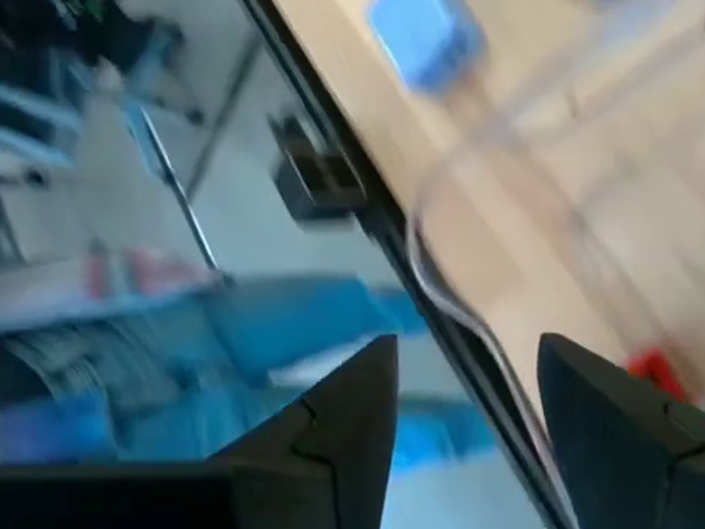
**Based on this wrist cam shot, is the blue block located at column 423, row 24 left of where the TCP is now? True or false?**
True.

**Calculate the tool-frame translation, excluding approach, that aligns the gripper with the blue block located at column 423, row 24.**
0.013 m left / 0.084 m up.

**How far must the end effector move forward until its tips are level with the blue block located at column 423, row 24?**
Roughly 0.200 m.

